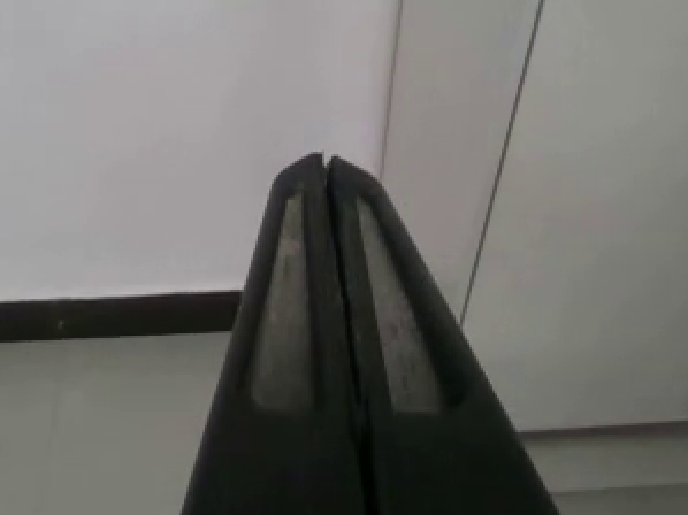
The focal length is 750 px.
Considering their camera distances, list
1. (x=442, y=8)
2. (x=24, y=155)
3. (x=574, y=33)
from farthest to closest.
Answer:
1. (x=24, y=155)
2. (x=442, y=8)
3. (x=574, y=33)

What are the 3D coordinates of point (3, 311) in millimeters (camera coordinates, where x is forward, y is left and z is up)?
(822, 390, -62)

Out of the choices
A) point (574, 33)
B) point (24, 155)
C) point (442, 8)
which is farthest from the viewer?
point (24, 155)

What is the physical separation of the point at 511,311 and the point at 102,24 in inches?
16.82

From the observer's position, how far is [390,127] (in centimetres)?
74.1

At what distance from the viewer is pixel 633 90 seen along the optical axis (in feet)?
1.56

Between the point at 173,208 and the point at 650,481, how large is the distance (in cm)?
59.6

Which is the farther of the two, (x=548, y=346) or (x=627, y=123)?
(x=548, y=346)

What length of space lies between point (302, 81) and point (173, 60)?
0.12 meters

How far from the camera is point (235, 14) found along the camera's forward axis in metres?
0.66

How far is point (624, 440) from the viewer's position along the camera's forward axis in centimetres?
86.4

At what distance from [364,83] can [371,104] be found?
0.03 metres

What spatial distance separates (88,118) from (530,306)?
1.432ft

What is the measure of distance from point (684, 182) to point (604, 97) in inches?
4.32

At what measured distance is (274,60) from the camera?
2.276 ft

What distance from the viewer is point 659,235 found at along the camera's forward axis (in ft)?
1.88

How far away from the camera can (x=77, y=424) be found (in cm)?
80.9

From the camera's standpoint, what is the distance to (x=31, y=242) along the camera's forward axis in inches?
30.64

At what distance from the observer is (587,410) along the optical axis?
73.6 cm

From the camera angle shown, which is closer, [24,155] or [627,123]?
[627,123]

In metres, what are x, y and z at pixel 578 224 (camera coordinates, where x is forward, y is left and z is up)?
(0.548, -0.164, 0.024)

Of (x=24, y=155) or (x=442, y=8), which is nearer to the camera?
(x=442, y=8)

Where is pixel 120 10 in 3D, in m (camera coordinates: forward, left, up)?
(0.634, 0.198, 0.219)
